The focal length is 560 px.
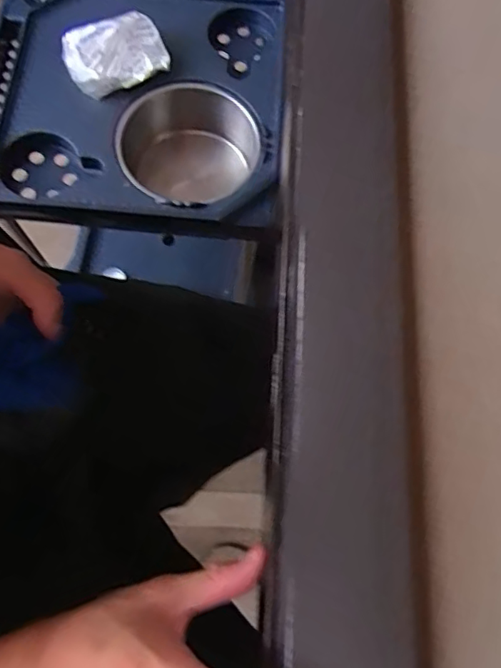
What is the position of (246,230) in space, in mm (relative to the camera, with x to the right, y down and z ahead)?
(-4, -118, 631)

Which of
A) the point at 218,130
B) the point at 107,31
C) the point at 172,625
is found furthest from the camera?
the point at 218,130

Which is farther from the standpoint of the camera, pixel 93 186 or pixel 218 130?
pixel 218 130

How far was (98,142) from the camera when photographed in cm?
67.8

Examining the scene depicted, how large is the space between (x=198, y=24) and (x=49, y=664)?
2.355 ft

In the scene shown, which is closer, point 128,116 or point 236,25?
point 128,116

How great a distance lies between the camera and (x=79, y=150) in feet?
2.203

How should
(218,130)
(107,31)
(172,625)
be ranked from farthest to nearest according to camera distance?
(218,130)
(107,31)
(172,625)

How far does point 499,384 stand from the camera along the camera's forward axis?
30.1 cm

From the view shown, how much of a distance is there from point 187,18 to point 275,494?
0.669 meters

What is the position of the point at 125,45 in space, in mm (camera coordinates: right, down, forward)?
(-153, -354, 670)

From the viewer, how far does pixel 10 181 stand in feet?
2.158

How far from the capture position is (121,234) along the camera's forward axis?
3.475 feet

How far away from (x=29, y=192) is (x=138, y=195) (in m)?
0.131

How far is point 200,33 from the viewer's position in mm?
721

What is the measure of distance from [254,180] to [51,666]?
1.672 ft

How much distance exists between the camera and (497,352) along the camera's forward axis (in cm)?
30.5

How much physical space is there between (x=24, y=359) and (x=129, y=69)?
0.483m

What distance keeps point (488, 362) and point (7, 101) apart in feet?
2.161

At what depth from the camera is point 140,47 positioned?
670mm

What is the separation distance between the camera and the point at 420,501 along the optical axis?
0.885 ft

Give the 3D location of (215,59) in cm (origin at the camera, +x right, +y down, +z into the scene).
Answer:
(-4.6, -36.1, 71.8)

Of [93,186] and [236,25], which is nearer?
[93,186]
